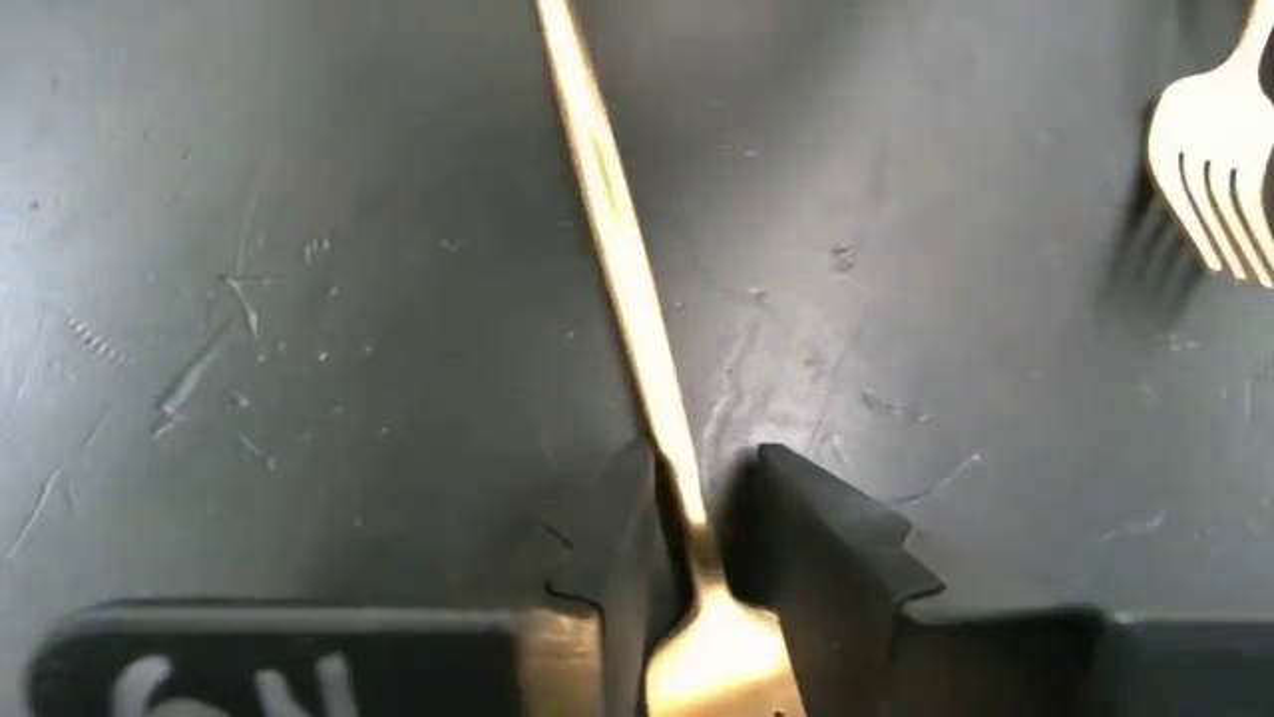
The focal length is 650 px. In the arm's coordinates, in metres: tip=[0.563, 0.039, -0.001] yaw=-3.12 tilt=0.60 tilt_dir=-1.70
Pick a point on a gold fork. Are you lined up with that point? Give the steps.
Gold fork: pixel (636, 299)
Spot straight below the gripper: (708, 470)
Gap right in the picture: about -0.013 m
Gap up in the picture: about 0.024 m
Picture right, in the arm's axes = (cos(yaw), sin(yaw)) = (cos(-3.12), sin(-3.12)) = (-1.000, -0.022)
Picture up, in the arm's axes = (-sin(yaw), cos(yaw)) = (0.022, -1.000)
Move = gap right * picture right + gap up * picture up = -0.013 * (-1.000, -0.022) + 0.024 * (0.022, -1.000) = (0.014, -0.024) m
New position = tip + move = (0.563, 0.039) + (0.014, -0.024) = (0.577, 0.015) m
Length of the move = sqrt(0.014^2 + (-0.024)^2) = 0.028 m
Lined up (within 0.02 m)? 0.028 >= 0.02, so no
